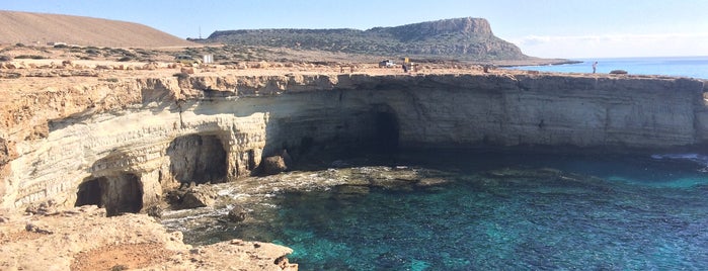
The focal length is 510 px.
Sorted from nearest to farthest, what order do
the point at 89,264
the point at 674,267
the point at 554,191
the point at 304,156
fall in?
the point at 89,264
the point at 674,267
the point at 554,191
the point at 304,156

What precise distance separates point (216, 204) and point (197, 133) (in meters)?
4.59

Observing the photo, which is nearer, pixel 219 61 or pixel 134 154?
pixel 134 154

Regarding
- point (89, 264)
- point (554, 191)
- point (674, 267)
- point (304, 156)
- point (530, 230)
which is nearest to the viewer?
point (89, 264)

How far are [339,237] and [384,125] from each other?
19287 millimetres

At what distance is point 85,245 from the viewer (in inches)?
509

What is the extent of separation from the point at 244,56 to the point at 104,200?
134 ft

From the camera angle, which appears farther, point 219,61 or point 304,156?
point 219,61

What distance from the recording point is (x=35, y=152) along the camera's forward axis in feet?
60.3

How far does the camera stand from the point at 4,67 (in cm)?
2656

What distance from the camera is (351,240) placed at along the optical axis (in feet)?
69.7

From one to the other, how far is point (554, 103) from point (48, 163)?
31.4m

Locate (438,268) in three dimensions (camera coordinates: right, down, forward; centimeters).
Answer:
(308, 488, 1856)

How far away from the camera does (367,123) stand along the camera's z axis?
38.4m

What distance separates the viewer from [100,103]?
70.4 ft

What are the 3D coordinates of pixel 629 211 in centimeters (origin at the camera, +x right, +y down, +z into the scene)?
(1347, 374, 2478)

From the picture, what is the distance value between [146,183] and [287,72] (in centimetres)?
1280

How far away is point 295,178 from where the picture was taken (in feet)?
99.9

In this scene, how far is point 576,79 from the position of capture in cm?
3562

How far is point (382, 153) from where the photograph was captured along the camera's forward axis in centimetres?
3734

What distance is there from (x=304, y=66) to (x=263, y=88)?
43.1ft

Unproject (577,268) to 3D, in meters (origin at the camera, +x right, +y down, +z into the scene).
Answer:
(8.17, 4.86, 18.50)

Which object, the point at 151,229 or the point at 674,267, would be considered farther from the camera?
the point at 674,267
